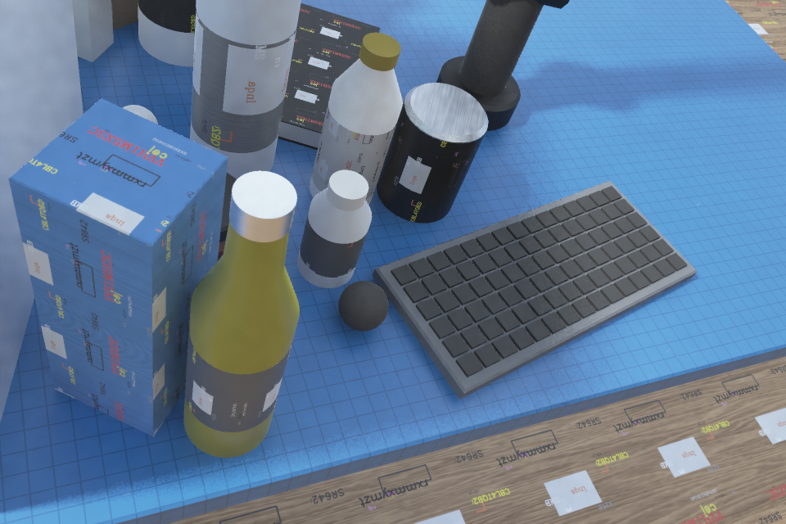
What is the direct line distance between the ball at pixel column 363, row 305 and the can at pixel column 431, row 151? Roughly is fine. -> 14 cm
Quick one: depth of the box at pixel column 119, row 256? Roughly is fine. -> 35 cm
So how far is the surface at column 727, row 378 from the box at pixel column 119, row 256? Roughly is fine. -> 191 cm
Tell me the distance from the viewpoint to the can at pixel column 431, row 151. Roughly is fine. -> 60 cm
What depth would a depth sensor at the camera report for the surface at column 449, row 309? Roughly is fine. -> 60 cm
